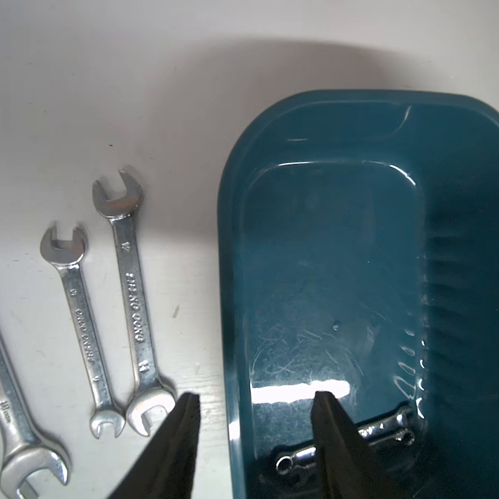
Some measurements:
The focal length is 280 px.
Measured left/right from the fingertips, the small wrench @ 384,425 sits nine centimetres to the right.
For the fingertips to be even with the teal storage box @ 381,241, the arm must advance eleven centimetres.
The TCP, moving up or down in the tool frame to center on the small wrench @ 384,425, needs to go twelve centimetres down.
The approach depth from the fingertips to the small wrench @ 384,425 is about six centimetres.
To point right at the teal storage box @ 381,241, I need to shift nine centimetres to the right and zero centimetres up.
